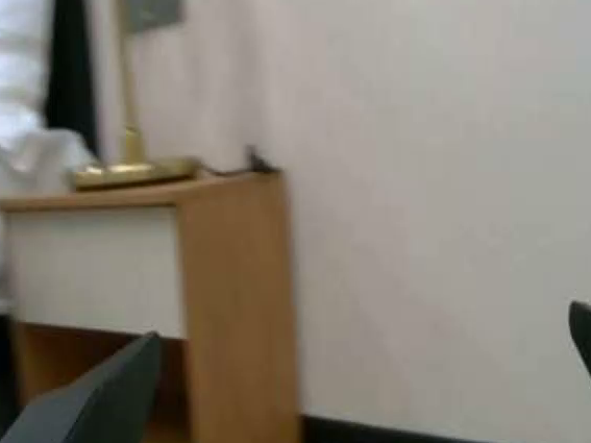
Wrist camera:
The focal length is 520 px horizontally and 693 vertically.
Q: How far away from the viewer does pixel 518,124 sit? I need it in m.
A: about 0.817 meters
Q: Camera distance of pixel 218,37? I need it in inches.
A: about 41.9 inches
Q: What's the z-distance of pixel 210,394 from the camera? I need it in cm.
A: about 78.7 centimeters
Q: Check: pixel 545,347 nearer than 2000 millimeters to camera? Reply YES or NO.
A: YES
